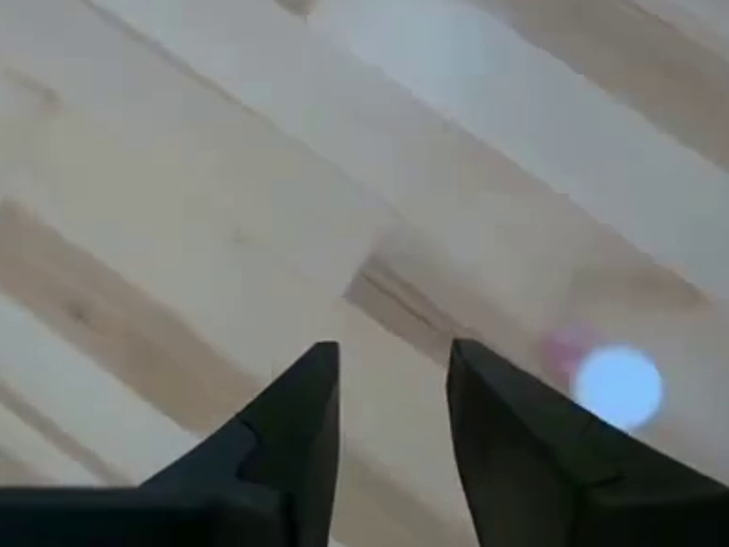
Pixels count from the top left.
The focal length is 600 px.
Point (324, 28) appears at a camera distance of 24.8 centimeters.
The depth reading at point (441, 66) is 24.8 centimeters.
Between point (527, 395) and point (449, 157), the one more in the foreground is point (527, 395).
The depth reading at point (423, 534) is 27.1 centimeters.
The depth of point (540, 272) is 25.6 centimeters.
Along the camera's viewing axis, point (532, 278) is 25.6 centimeters out.
